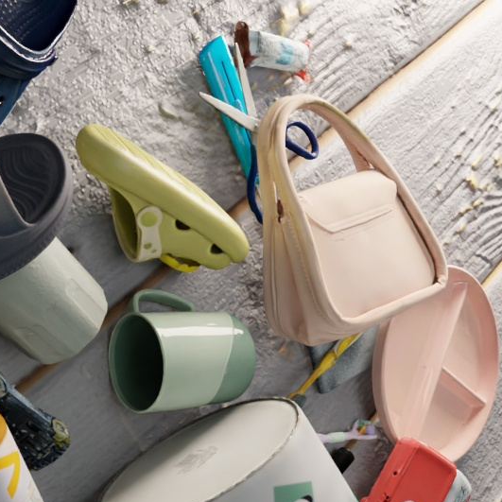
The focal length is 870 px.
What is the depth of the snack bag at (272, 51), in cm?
85.0
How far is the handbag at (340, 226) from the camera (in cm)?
83.4
